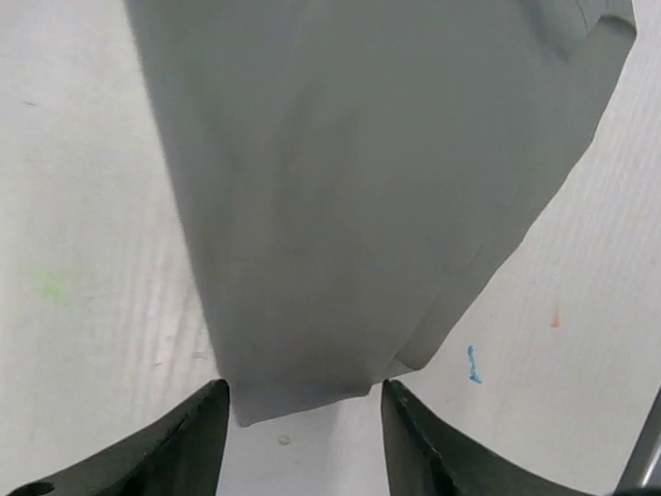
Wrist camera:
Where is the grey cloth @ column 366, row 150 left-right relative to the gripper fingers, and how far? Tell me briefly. Probably 2.0 centimeters to the right.
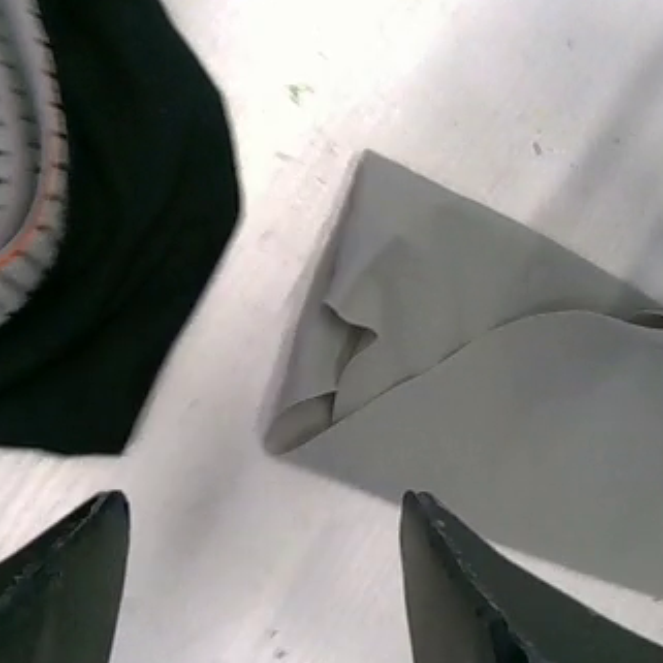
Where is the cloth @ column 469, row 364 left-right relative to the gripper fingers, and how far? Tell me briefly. Probably 5.4 centimeters to the right.
